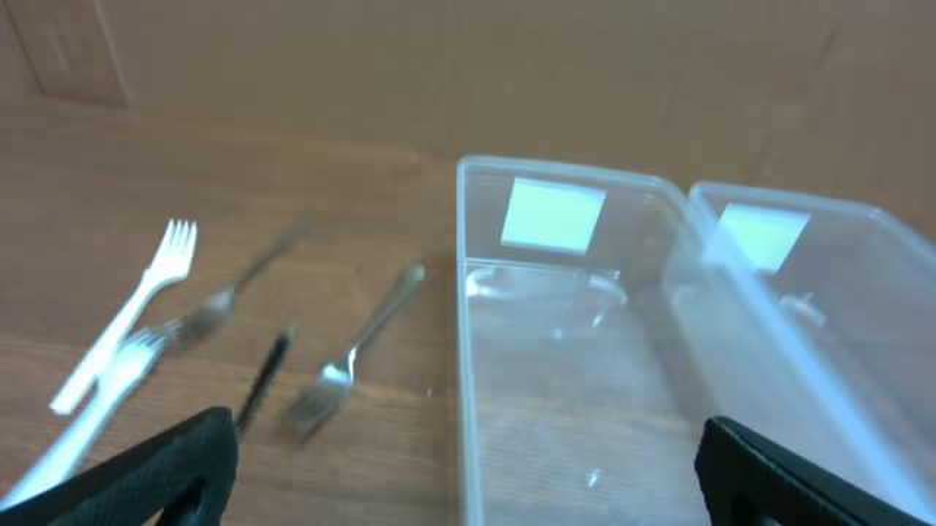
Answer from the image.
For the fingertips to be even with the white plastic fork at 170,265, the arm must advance 27 cm.
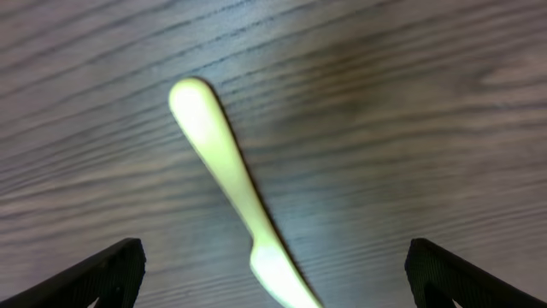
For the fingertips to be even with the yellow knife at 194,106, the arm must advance 6 cm.
